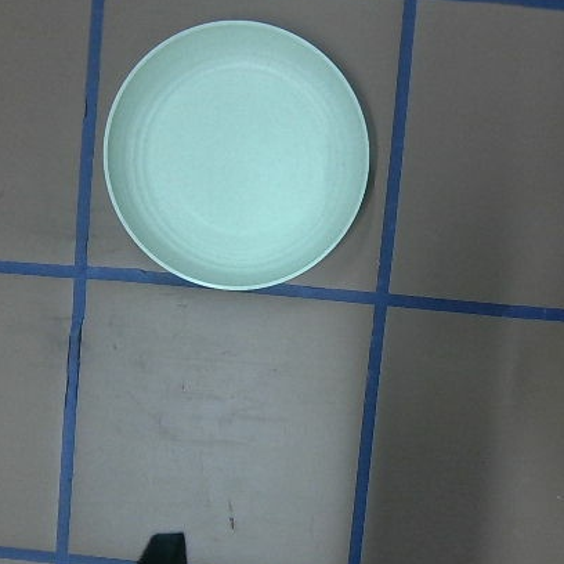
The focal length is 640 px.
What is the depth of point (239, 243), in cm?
50.7
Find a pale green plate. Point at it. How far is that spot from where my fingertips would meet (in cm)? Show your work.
Where the fingertips would meet: at (378, 545), depth ≈ 16.0 cm
Pale green plate: at (237, 134), depth ≈ 50.1 cm
Ahead = object depth − fingertip depth = 50.1 − 16.0 = 34.1 cm
Right of the fingertips ≈ -8.5 cm
Down from the fingertips ≈ -19.8 cm
Total distance = √(ahead² + right² + down²) = √(34.1² + (-8.5)² + (-19.8)²) = 40.3 cm
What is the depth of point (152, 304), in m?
0.515
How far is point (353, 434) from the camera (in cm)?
52.1
